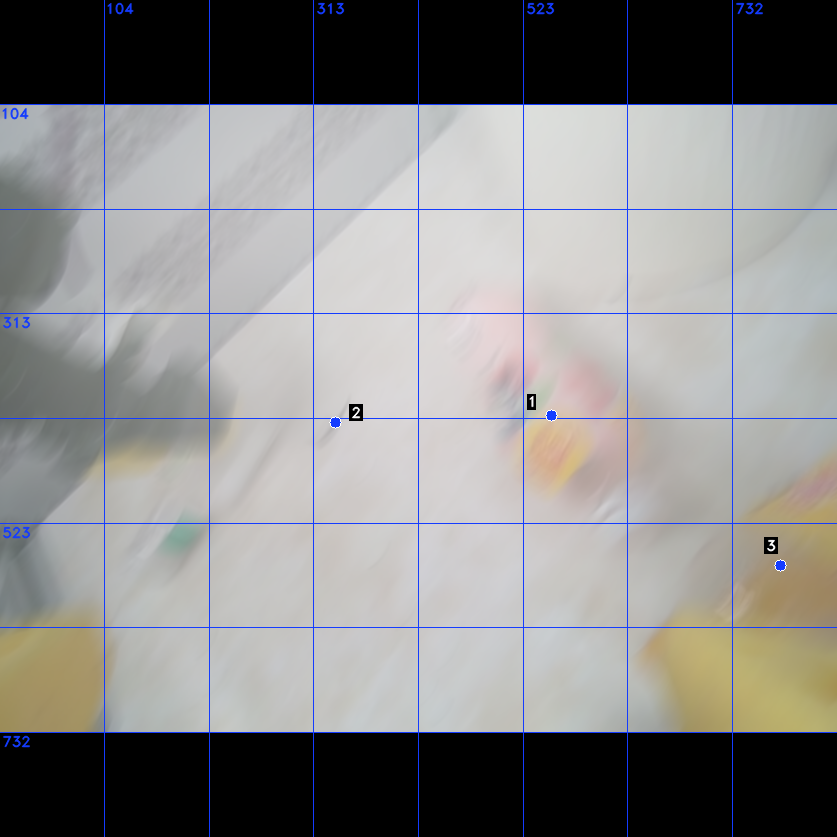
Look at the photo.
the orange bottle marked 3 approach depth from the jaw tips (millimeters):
116
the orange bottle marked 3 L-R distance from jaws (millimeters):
right 169
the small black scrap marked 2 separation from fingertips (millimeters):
383
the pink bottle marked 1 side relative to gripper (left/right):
right
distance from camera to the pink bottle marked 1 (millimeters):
313
